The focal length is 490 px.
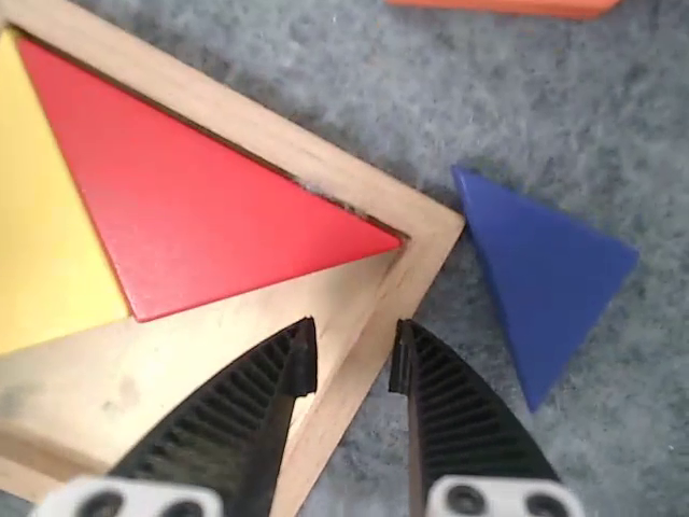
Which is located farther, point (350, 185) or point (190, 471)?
point (350, 185)

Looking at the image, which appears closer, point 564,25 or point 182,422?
point 182,422

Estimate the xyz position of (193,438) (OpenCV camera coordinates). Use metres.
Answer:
(-0.026, 0.033, 0.088)

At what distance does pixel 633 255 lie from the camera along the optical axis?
0.377 ft

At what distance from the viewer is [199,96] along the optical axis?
0.117 metres

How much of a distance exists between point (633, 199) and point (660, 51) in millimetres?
35

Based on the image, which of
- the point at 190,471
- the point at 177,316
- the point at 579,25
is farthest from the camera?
the point at 177,316

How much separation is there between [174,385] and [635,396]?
130mm

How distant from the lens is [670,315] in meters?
0.128

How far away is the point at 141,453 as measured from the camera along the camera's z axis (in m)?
0.083

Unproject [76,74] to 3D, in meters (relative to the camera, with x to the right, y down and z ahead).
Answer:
(-0.062, -0.043, 0.116)

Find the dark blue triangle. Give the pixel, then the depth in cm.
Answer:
[538, 280], 11.7 cm

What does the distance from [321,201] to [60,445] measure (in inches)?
4.45

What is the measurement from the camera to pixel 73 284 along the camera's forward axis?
0.129 meters

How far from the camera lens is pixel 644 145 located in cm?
11.9

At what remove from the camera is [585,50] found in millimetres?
115

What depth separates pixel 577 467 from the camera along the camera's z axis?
5.46 inches

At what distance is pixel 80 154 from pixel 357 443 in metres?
0.106
